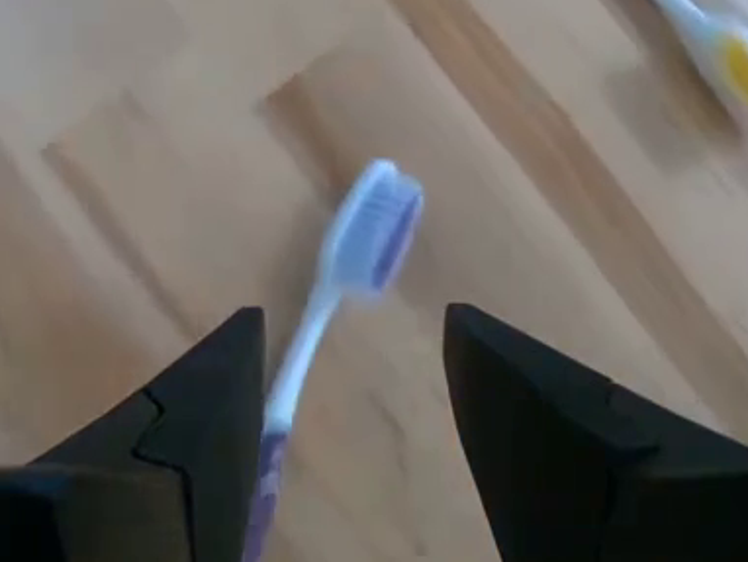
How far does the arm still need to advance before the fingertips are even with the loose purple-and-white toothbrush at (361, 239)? about 4.0cm
